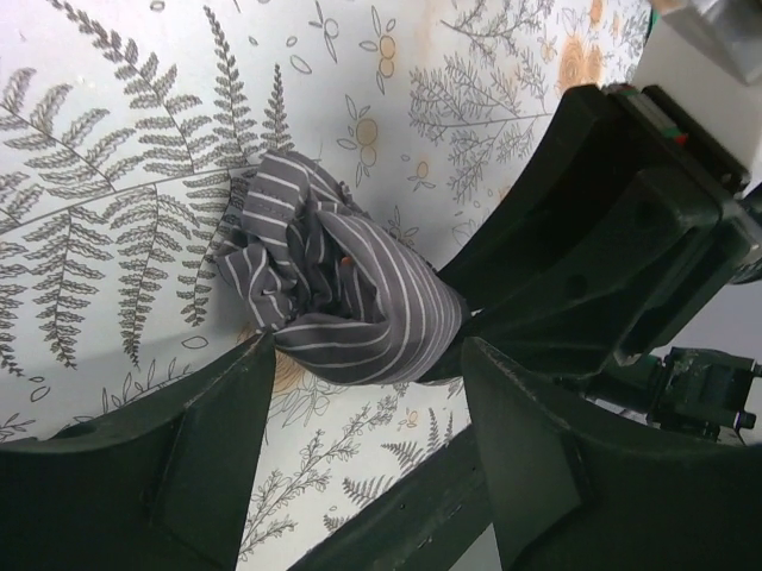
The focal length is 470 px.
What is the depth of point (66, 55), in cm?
11.7
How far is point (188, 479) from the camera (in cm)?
8.2
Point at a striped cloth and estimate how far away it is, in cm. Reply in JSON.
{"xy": [350, 302], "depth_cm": 15.6}
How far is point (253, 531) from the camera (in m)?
0.200
